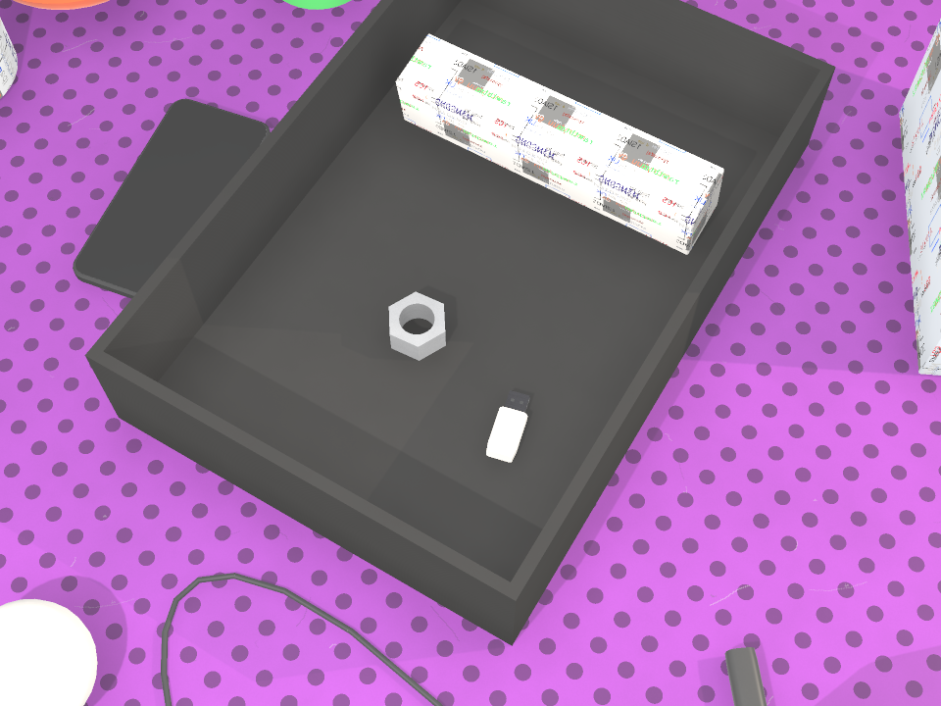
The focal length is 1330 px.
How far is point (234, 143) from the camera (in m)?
0.846
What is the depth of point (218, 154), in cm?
84.2
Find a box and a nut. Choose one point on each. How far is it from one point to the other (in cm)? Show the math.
Box: at (560, 143), depth ≈ 79.6 cm
Nut: at (412, 311), depth ≈ 78.3 cm
Difference across the image ≈ 13.3 cm
Depth difference = 79.6 - 78.3 = 1.3 cm
Distance = √(difference across the image² + depth difference²) = √(13.3² + 1.3²) = 13.4 cm
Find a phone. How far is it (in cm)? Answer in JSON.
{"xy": [167, 193], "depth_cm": 82.8}
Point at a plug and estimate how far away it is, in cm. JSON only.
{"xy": [508, 428], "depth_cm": 74.7}
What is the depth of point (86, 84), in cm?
88.0
